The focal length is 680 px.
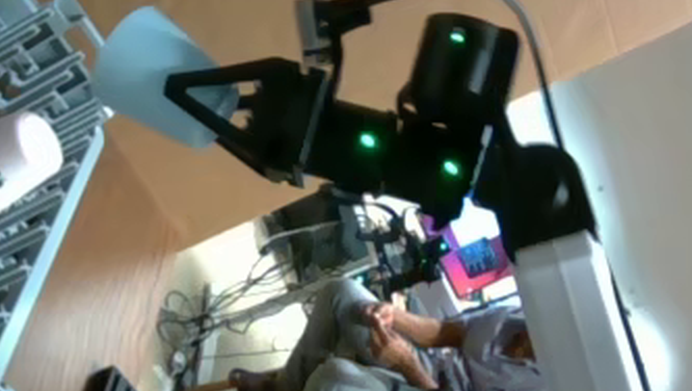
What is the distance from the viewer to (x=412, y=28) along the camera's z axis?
878 mm

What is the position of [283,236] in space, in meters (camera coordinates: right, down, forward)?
(-0.308, 0.201, 3.274)

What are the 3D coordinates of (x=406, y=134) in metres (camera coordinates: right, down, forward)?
(0.039, -0.040, 0.463)

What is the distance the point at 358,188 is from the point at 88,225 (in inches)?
17.29

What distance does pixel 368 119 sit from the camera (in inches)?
18.22

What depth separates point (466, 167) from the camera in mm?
458

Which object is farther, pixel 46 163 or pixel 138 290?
pixel 138 290

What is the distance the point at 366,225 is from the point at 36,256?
7.803 ft

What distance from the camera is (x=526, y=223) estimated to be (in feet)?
1.411

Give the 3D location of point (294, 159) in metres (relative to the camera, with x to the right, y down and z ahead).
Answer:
(-0.035, -0.023, 0.441)

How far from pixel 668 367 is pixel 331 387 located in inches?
124.92

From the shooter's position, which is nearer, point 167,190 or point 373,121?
point 373,121

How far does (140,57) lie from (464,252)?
7.964 ft

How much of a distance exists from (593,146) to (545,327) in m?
3.519

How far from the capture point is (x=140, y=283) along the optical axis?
836 millimetres

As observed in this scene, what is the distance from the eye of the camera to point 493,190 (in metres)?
0.442

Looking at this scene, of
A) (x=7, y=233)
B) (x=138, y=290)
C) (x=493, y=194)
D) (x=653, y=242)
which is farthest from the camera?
(x=653, y=242)

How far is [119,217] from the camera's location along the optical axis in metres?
0.855

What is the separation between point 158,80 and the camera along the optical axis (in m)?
0.454

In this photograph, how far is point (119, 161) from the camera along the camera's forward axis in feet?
3.022

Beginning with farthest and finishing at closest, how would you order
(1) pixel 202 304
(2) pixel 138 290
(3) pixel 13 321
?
(1) pixel 202 304
(2) pixel 138 290
(3) pixel 13 321

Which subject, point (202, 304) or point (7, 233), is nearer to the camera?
point (7, 233)

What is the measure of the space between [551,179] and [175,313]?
2361 mm
